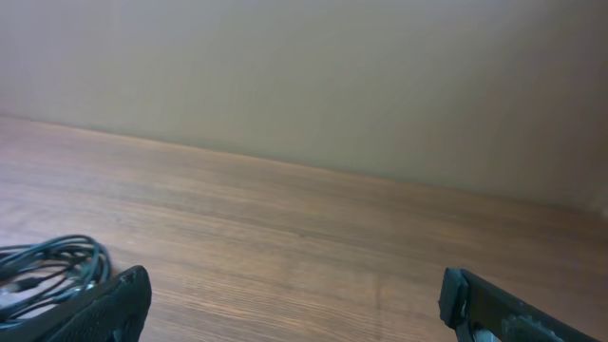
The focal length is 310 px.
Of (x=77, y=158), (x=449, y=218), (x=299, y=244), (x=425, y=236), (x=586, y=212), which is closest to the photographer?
(x=299, y=244)

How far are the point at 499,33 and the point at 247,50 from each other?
1.430 ft

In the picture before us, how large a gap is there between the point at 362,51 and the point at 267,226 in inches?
13.81

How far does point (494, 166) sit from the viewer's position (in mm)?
599

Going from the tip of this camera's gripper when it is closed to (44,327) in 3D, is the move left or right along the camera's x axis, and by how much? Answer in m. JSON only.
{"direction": "left", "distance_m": 0.049}

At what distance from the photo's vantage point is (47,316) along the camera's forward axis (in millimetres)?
62

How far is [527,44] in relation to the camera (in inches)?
20.06

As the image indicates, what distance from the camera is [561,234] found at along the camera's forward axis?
1.662ft

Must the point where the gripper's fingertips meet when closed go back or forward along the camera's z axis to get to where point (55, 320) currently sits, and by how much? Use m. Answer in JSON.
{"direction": "back", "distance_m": 0.034}

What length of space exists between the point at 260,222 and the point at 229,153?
0.833 feet

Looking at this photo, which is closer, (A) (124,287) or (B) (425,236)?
(A) (124,287)

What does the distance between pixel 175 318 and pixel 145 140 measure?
0.476 m

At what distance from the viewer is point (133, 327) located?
8.6 cm

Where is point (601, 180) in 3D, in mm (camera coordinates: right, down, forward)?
(571, 20, 580)

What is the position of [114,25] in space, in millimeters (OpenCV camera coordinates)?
(-359, -279, 587)

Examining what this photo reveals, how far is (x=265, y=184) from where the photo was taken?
1.774 ft

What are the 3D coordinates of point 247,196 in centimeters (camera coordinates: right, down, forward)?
(-8.7, 4.2, 50.0)

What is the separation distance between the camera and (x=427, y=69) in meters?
0.547

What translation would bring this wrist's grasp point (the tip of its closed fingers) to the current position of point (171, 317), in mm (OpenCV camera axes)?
(-121, 104, 192)

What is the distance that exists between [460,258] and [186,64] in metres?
0.579

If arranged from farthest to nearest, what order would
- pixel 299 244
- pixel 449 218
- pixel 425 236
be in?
pixel 449 218 → pixel 425 236 → pixel 299 244

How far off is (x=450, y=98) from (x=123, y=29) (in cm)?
63.3

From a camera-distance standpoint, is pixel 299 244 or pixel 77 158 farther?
pixel 77 158

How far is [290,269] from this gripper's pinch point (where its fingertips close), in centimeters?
28.1

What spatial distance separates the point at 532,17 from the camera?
0.494 m

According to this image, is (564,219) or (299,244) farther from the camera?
(564,219)

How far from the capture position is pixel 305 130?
2.042 ft
